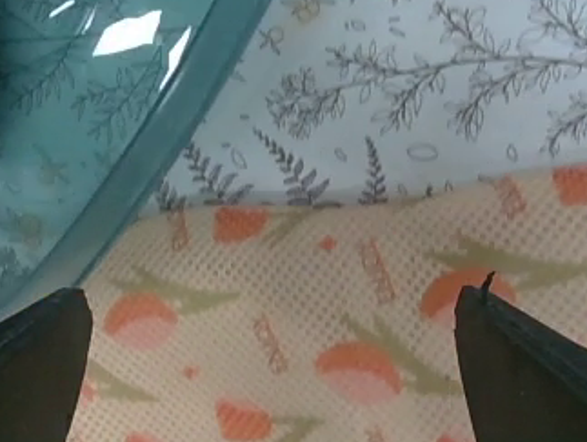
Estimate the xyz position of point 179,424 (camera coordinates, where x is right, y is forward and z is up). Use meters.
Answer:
(-0.044, 0.273, -0.078)

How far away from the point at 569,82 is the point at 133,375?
0.188 metres

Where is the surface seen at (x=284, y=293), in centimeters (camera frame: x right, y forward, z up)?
(-0.3, 24.9, -2.5)

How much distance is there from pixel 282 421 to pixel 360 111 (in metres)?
0.115

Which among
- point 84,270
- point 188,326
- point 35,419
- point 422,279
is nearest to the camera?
point 35,419

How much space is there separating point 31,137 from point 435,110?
167 millimetres

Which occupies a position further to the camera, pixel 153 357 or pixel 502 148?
pixel 153 357

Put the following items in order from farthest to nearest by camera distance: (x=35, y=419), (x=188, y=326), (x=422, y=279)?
1. (x=188, y=326)
2. (x=422, y=279)
3. (x=35, y=419)

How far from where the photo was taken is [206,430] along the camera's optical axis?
270 mm

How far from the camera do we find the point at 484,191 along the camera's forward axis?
0.764ft

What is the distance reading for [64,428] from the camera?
0.131 m

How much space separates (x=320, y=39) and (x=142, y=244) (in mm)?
101

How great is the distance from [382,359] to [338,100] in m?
0.092

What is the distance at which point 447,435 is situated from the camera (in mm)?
239

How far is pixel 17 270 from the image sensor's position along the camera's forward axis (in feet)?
1.019

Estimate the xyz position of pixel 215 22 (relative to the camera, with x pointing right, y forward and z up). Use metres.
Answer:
(-0.020, 0.185, 0.052)

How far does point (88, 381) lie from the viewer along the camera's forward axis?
0.275 metres

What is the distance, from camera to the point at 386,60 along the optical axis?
252mm

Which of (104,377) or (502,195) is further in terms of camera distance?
(104,377)

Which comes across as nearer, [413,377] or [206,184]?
[413,377]

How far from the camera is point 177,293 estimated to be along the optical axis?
0.859 ft

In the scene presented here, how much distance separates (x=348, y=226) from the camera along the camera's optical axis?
9.59 inches

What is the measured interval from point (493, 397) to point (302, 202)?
15.2 centimetres
